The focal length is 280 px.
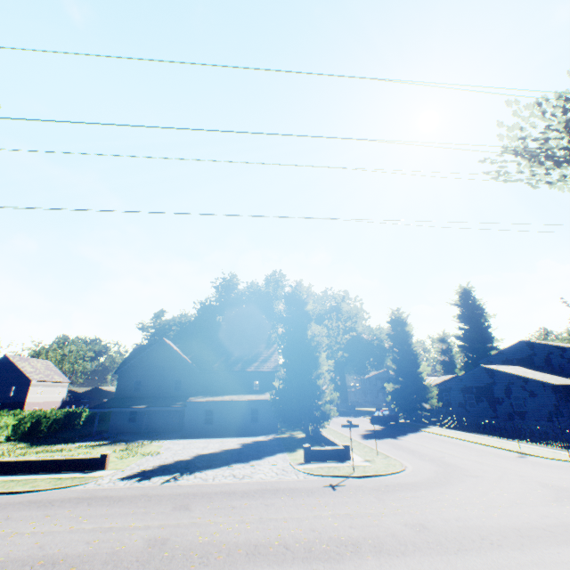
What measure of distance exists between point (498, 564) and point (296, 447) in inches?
679

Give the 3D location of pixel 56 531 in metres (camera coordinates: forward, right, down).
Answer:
(9.23, -7.40, 7.98)

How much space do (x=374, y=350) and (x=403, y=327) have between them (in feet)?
102

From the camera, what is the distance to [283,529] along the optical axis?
905 cm

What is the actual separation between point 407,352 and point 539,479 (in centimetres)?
2665

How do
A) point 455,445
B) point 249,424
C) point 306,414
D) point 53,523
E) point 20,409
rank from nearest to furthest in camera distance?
point 53,523, point 455,445, point 306,414, point 249,424, point 20,409

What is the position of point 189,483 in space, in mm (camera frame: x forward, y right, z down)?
(13898, -4669, 9664)

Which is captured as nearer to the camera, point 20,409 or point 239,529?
point 239,529

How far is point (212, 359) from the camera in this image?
40.1 meters

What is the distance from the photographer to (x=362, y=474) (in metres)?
14.6

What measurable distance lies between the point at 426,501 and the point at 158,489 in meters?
11.5

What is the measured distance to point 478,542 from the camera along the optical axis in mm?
8062

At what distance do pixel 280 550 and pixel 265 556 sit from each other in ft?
1.55

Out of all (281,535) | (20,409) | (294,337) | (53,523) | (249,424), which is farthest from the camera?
(20,409)

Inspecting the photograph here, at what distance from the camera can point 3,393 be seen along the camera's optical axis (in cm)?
4797

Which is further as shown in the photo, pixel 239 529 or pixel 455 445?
pixel 455 445

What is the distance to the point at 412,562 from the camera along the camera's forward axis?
7.22m

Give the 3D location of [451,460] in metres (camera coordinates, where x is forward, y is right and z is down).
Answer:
(17.36, 10.17, 10.71)

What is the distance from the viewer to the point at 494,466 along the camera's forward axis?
15914mm

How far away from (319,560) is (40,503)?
38.8 ft

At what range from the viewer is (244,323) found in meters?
50.2

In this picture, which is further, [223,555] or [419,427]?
[419,427]

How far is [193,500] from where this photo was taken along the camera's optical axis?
11.6m
